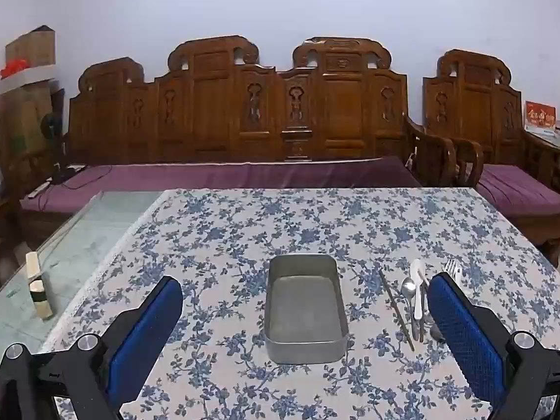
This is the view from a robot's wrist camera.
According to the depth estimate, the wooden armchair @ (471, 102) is 59.5 inches from the camera.
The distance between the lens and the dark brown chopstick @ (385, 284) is 21.8 inches.
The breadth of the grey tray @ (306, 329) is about 5.3 inches.
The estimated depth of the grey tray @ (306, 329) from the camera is 18.0 inches.
